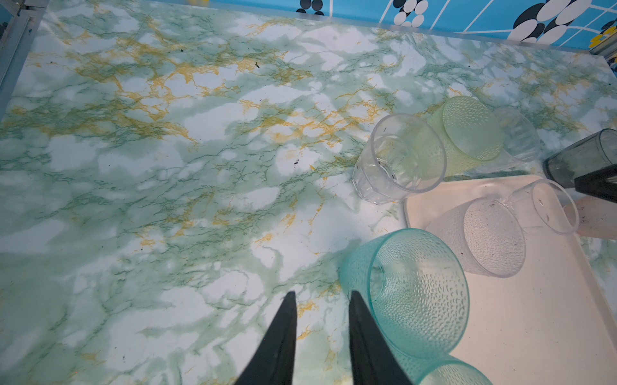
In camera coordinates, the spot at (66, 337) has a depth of 19.2 cm.
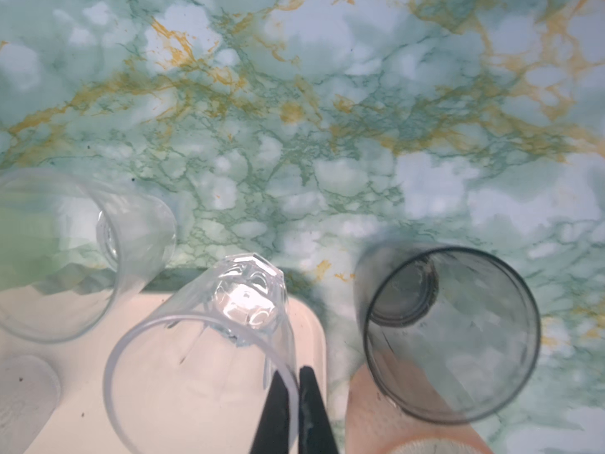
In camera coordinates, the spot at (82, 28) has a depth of 18.1 cm.
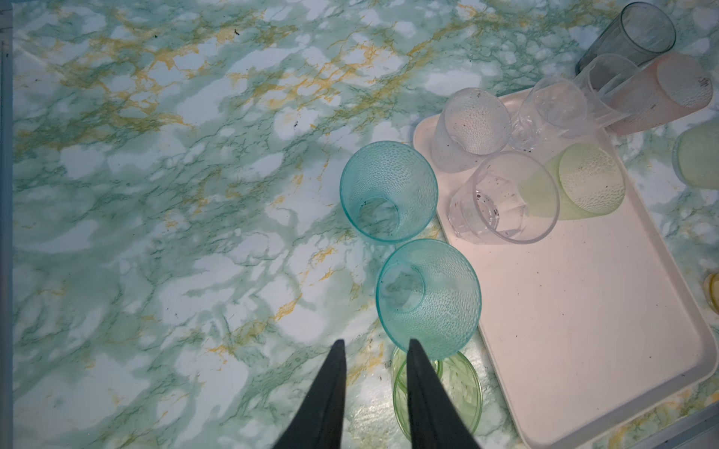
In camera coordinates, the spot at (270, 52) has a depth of 35.0 cm.
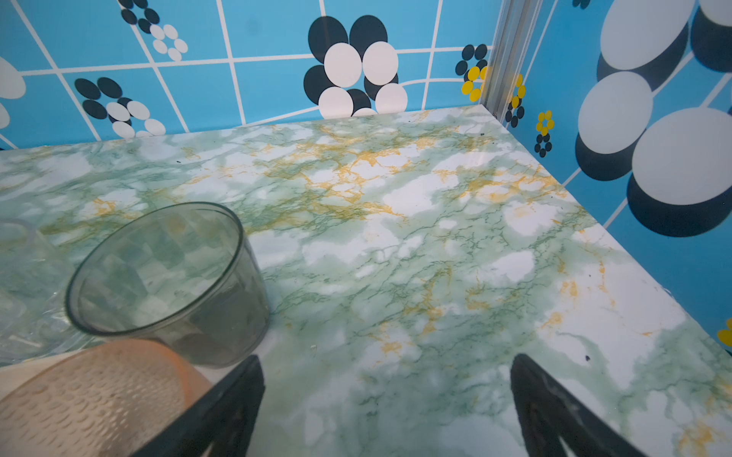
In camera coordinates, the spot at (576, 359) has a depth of 16.9 cm.
